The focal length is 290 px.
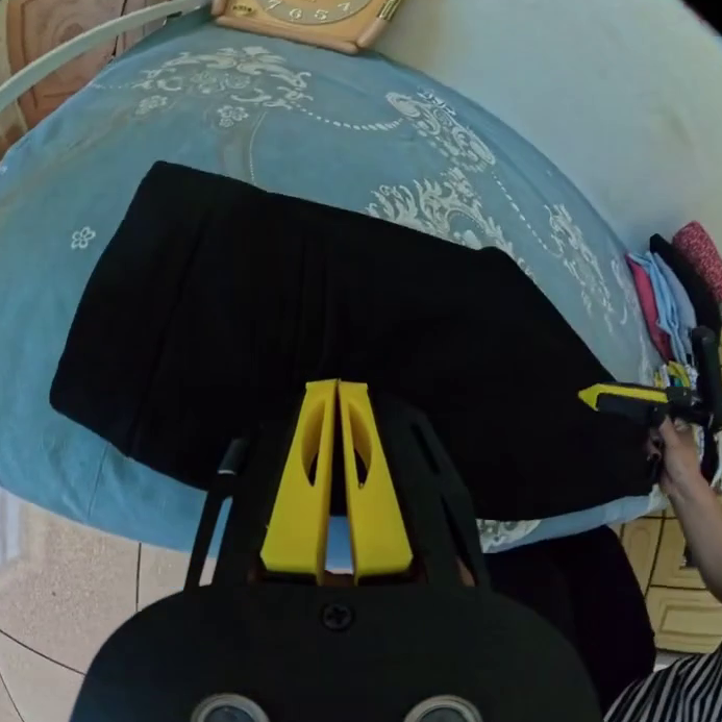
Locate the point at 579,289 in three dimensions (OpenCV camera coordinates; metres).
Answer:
(0.450, -0.159, 0.506)

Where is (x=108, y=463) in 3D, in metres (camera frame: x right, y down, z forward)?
(-0.169, 0.064, 0.142)

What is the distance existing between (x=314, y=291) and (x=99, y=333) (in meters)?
0.167

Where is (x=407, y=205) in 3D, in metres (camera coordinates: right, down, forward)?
(0.059, -0.190, 0.334)

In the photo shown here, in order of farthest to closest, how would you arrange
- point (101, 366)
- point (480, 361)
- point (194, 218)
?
point (480, 361)
point (194, 218)
point (101, 366)

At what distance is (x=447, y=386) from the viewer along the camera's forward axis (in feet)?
0.844

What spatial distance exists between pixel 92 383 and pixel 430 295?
0.965 ft

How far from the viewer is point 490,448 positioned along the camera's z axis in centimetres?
25.7

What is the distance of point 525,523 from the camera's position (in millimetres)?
258

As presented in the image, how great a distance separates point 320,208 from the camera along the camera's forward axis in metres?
0.270

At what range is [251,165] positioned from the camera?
261mm

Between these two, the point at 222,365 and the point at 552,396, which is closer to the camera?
the point at 222,365

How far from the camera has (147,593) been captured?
0.502 meters

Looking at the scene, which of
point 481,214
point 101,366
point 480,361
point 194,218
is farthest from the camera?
point 481,214

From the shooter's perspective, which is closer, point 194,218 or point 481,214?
point 194,218

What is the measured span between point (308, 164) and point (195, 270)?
7.68 inches

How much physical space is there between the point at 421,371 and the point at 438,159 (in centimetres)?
37.7

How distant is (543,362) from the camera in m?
0.335

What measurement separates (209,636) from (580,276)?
749 millimetres

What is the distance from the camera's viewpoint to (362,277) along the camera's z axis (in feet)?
0.841

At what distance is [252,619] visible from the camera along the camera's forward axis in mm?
39

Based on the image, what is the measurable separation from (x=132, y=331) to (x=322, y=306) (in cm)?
14.4
